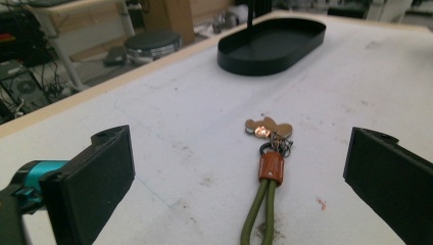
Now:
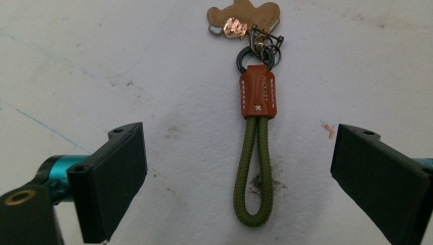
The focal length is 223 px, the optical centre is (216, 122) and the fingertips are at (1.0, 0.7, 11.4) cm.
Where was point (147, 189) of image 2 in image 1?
[175, 215]
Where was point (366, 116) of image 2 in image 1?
[351, 200]
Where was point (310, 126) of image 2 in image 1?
[308, 198]
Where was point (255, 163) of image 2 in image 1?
[262, 213]
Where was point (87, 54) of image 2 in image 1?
[163, 127]
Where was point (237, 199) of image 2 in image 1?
[244, 233]
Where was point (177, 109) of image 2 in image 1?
[212, 169]
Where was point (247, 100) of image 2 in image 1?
[263, 169]
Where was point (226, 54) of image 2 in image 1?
[253, 145]
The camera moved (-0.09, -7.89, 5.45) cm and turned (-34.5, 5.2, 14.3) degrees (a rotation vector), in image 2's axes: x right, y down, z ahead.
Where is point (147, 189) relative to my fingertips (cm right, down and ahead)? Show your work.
Match in image 1: (175, 215)
Lens distortion: small
With the camera's turn undone = (175, 215) rotated by (34.5, -5.2, -14.3) degrees = (164, 86)
Parallax in y = 86 - 189 = -103 px
Pixels from centre = 86 - 122 = -36 px
Depth = (focal length * move down - pixels from centre * move ahead) / parallax = (223 * (-7.89) - (-36) * 5.45) / (-103) = (-1759.47 - (-196.2)) / (-103) = -1563.27 / (-103) = 15.2 cm
Right of the camera = (x - centre x) * depth / focal length = (147 - 216) * 15.2 / 223 = -4.7 cm
Down from the camera = (y - centre y) * depth / focal length = (189 - 122) * 15.2 / 223 = 4.6 cm
Offset = (right, down, depth) - fingertips = (-4.7, 4.6, 15.2) - (1.0, 0.7, 11.4) = (-5.7, 3.9, 3.8) cm
Between the fingers? no
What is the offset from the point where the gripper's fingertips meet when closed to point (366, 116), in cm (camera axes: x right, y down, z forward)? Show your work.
Match in image 1: (351, 200)
Lens distortion: small
With the camera's turn undone = (351, 200) rotated by (34.5, -5.2, -14.3) degrees = (324, 29)
Parallax in y = 29 - 116 = -87 px
Pixels from centre = 29 - 122 = -93 px
Depth = (focal length * move down - pixels from centre * move ahead) / parallax = (223 * (-7.89) - (-93) * 5.45) / (-87) = (-1759.47 - (-506.85)) / (-87) = -1252.62 / (-87) = 14.4 cm
Right of the camera = (x - centre x) * depth / focal length = (366 - 216) * 14.4 / 223 = 9.7 cm
Down from the camera = (y - centre y) * depth / focal length = (116 - 122) * 14.4 / 223 = -0.4 cm
Offset = (right, down, depth) - fingertips = (9.7, -0.4, 14.4) - (1.0, 0.7, 11.4) = (8.7, -1.1, 3.0) cm
Between the fingers? no
